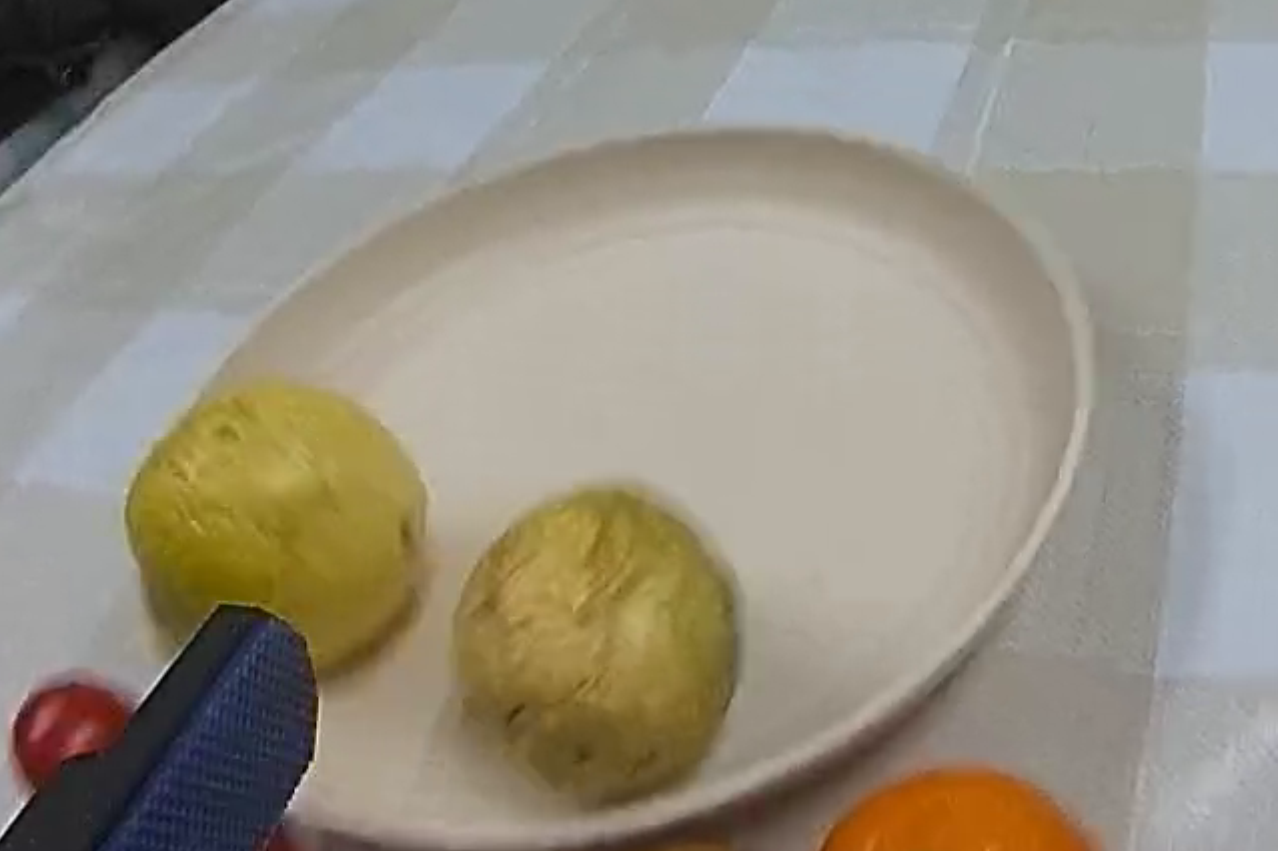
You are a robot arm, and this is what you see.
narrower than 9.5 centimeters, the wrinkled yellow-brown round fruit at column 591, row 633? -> Yep
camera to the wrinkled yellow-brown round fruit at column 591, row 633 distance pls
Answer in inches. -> 6.9 inches
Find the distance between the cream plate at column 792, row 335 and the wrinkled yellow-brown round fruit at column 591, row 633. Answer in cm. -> 12.0 centimeters
